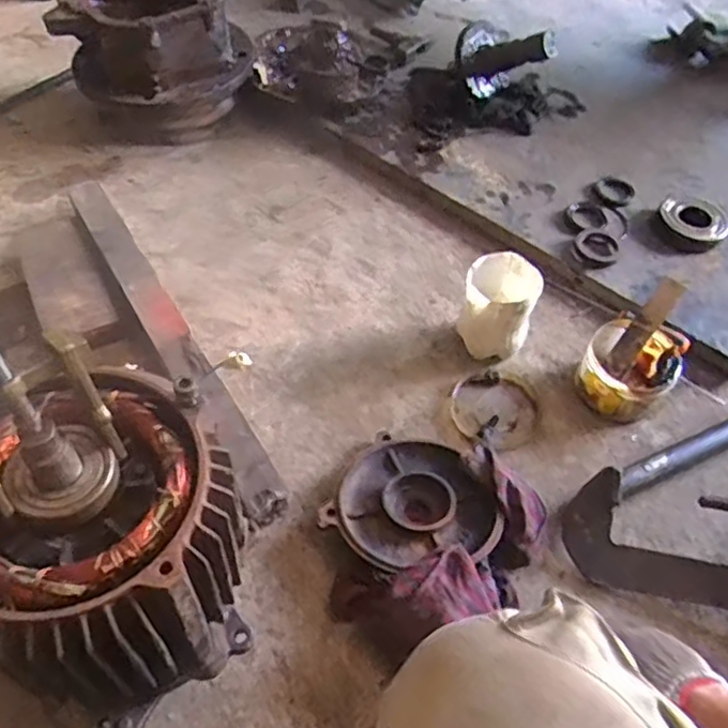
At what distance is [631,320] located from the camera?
89.6cm

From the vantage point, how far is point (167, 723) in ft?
2.144

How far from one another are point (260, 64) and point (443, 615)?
3.333 ft

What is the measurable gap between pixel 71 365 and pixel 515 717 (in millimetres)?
297

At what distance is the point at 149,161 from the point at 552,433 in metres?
0.807

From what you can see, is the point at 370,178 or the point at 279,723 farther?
the point at 370,178

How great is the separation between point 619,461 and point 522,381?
0.521 ft

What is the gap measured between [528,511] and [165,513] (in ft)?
1.441

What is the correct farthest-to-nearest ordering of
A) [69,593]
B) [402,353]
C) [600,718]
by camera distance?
[402,353]
[69,593]
[600,718]

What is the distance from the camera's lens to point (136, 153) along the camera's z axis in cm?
118.5

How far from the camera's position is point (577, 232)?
1.052 m

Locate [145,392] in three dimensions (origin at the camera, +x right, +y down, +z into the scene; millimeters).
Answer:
(-169, 22, 530)

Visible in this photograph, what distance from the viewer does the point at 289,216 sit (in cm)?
111.1

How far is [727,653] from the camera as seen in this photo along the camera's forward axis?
73.5 centimetres

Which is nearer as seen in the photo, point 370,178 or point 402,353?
point 402,353

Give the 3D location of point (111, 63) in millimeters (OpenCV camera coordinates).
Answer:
(-401, -477, 1091)

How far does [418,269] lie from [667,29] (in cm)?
90.4

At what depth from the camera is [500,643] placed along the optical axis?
0.287 meters

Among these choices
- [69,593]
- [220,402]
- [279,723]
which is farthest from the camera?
[220,402]

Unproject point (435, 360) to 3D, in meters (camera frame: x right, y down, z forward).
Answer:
(0.098, -0.005, 0.949)

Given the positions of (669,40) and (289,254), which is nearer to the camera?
(289,254)

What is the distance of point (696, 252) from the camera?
102.2cm

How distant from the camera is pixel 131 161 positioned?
117.0 cm
